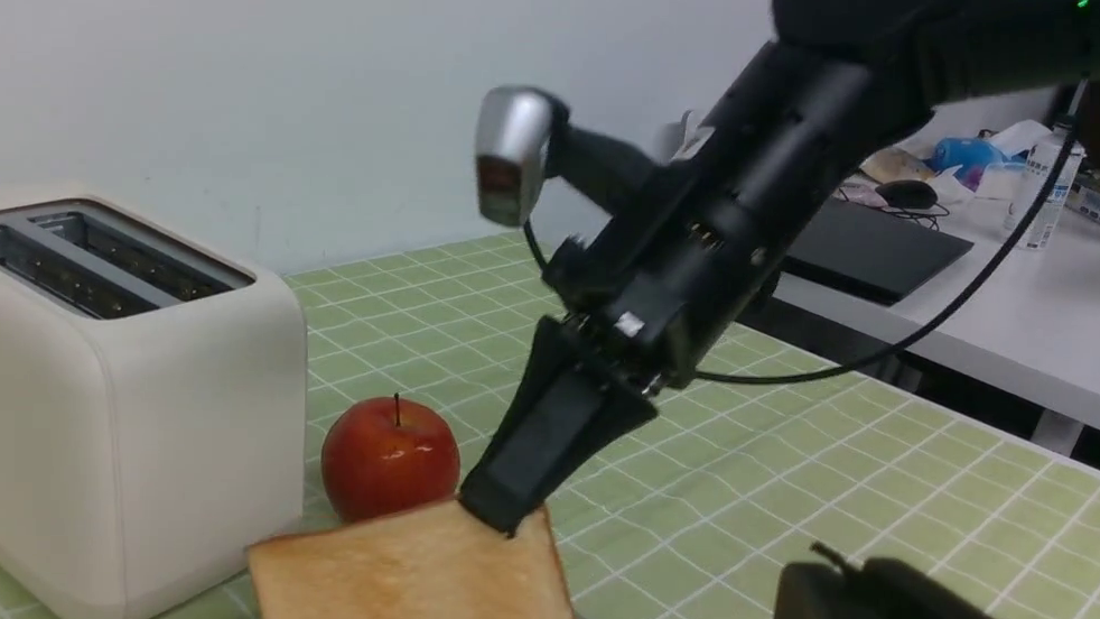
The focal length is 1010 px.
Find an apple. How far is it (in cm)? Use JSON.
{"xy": [387, 451], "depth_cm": 55.8}
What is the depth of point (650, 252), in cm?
35.7
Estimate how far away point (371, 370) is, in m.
0.802
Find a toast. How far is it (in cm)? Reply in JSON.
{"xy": [417, 613], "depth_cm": 39.2}
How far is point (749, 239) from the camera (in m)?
0.355
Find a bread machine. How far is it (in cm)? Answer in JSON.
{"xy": [83, 347], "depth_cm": 40.8}
